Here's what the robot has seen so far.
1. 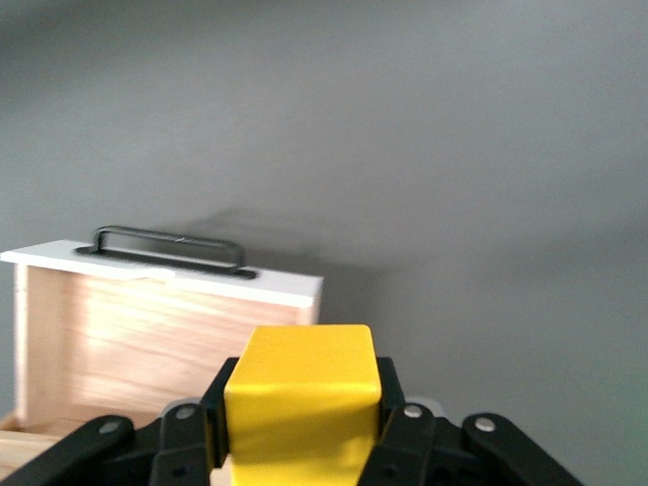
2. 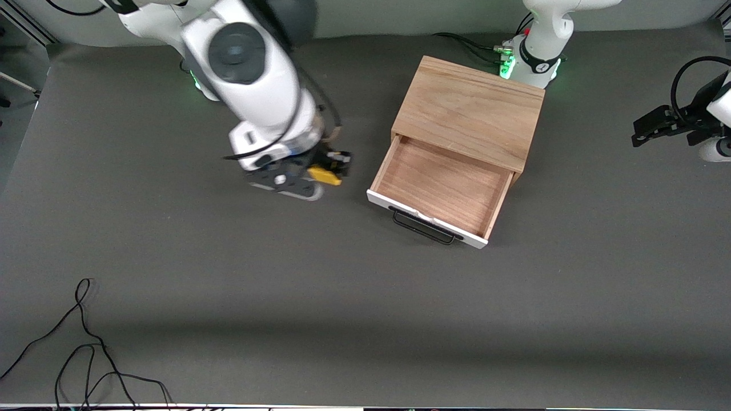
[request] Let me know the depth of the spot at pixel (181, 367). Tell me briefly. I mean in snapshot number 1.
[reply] 46.6 centimeters from the camera.
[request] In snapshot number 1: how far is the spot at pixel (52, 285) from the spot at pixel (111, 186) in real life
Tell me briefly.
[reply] Approximately 15.8 centimeters.
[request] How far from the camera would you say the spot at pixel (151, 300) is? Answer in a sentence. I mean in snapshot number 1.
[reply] The depth is 45.3 centimeters.
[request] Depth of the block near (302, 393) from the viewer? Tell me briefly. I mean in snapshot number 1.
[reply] 11.5 centimeters, roughly.
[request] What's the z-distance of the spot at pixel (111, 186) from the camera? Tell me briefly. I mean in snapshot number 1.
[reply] About 53.7 centimeters.
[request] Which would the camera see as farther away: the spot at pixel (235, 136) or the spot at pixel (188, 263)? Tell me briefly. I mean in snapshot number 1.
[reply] Probably the spot at pixel (235, 136).
